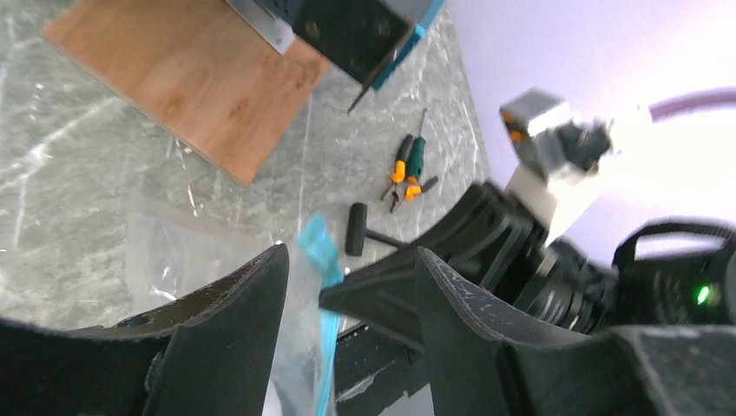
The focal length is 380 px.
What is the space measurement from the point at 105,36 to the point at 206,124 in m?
0.115

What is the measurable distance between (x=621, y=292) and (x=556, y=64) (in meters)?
0.583

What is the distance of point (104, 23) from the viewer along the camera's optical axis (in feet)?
1.154

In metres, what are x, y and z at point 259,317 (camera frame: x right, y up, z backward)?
(-0.031, -0.031, -0.107)

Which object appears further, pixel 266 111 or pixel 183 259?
pixel 266 111

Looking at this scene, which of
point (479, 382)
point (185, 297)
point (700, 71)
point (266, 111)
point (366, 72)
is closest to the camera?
point (479, 382)

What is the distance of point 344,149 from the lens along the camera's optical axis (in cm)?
53.4

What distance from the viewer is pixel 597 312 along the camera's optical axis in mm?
217

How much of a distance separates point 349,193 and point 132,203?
26.4 centimetres

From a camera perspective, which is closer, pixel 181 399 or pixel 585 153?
pixel 181 399

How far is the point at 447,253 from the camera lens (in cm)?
20.9

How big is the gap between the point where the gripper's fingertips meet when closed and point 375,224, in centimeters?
40.0

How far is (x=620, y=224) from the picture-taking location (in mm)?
644

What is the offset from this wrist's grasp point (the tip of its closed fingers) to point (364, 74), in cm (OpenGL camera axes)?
(0.5, 7.8, -1.5)

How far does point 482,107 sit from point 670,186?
1.183 feet

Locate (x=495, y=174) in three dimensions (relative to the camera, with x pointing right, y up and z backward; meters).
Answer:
(0.273, 0.076, -0.796)

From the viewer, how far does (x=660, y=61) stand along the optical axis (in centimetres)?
56.3

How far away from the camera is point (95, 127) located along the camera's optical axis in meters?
0.344

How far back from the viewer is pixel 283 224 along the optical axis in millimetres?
454

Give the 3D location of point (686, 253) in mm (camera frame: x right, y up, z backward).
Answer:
(168, -23, -194)

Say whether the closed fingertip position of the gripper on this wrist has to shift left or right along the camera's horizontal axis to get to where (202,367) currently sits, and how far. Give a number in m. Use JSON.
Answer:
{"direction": "left", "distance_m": 0.025}

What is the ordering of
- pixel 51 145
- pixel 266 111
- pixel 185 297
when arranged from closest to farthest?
pixel 185 297 < pixel 51 145 < pixel 266 111

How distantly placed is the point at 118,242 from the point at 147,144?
0.100 metres

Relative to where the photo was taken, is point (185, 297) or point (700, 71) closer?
point (185, 297)

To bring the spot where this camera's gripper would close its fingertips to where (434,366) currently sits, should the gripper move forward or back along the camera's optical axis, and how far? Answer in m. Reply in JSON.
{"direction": "back", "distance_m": 0.044}

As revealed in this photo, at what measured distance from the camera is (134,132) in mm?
365

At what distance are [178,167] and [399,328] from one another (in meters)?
0.290
